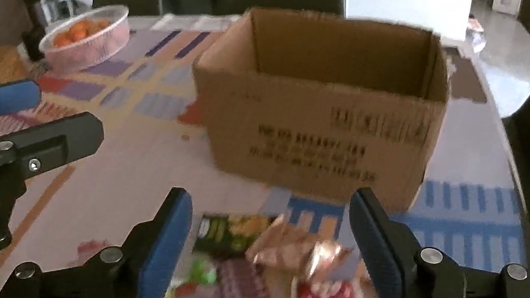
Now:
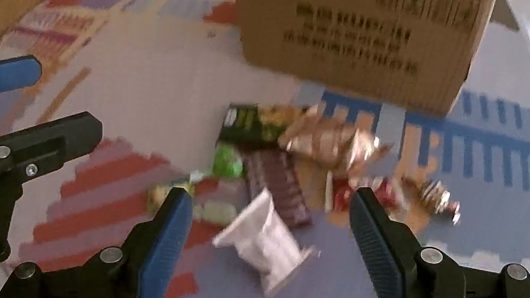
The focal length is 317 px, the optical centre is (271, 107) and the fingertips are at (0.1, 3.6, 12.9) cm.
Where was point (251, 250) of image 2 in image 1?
out of view
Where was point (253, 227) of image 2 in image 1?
out of view
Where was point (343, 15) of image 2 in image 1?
[301, 136]
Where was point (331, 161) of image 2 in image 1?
[295, 269]
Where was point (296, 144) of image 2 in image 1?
[262, 256]
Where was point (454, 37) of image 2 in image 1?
[407, 151]
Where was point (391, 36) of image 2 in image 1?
[348, 153]
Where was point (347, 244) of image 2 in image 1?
out of view
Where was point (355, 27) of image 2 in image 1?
[314, 146]
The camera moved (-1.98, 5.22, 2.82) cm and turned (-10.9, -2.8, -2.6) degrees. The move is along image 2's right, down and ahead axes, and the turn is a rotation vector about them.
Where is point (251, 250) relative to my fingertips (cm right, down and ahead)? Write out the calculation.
Same point in image 1: out of view, so can't triangulate
Estimated depth: about 19.3 cm
Right of the camera: about -1.3 cm
Down from the camera: about 9.4 cm
From the fingertips = (right, down, depth) - fingertips = (-1.3, 9.4, 19.3) - (0.1, 3.6, 12.9) = (-1.4, 5.8, 6.4) cm
Between the fingers? no
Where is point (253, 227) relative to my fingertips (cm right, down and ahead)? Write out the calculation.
Same point in image 1: out of view, so can't triangulate
Estimated depth: about 19.9 cm
Right of the camera: about -1.2 cm
Down from the camera: about 8.0 cm
From the fingertips = (right, down, depth) - fingertips = (-1.2, 8.0, 19.9) - (0.1, 3.6, 12.9) = (-1.3, 4.4, 7.0) cm
Between the fingers? no
